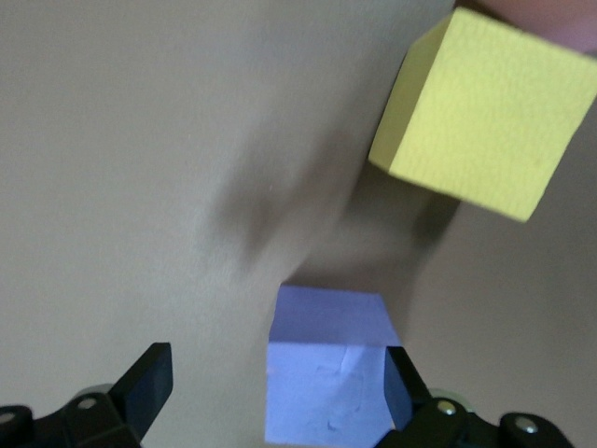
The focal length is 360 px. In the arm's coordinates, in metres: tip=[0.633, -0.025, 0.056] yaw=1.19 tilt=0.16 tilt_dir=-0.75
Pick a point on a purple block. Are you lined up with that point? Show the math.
Purple block: at (326, 372)
Going straight down, the gripper lands at: (279, 360)
Offset right in the image ≈ 0.023 m
Offset up in the image ≈ -0.008 m
Image right, in the arm's axes = (cos(yaw), sin(yaw)) = (cos(1.19), sin(1.19)) = (0.372, 0.928)
Image up, in the arm's axes = (-sin(yaw), cos(yaw)) = (-0.928, 0.372)
Move = offset right × image right + offset up × image up = 0.023 × (0.372, 0.928) + (-0.008) × (-0.928, 0.372) = (0.016, 0.018) m
Goal = tip + move = (0.633, -0.025) + (0.016, 0.018) = (0.649, -0.007) m
Length of the move = √(0.016² + 0.018²) = 0.024 m
Lined up (within 0.02 m)? 0.024 ≥ 0.02, so no
